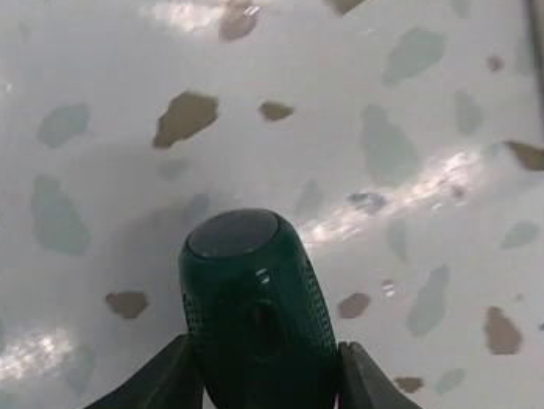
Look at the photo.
Which is at less depth: the spot at (498, 367) or the spot at (328, 192)?
A: the spot at (498, 367)
B: the spot at (328, 192)
Answer:
B: the spot at (328, 192)
